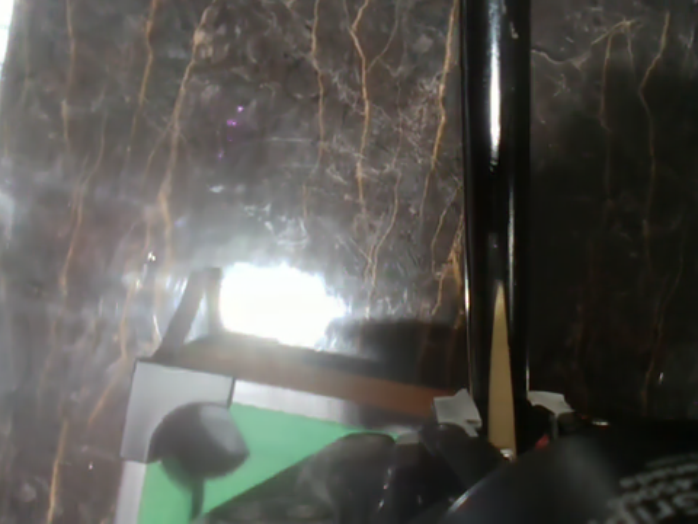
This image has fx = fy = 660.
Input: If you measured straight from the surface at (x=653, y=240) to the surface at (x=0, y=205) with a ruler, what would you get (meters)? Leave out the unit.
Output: 0.324
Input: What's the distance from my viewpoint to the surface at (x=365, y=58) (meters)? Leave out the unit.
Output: 0.328
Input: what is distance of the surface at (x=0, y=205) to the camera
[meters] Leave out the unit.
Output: 0.332
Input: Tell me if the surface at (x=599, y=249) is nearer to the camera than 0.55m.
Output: yep
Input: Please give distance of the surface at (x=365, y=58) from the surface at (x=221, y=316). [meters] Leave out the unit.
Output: 0.146
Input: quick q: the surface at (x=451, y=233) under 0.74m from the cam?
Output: yep
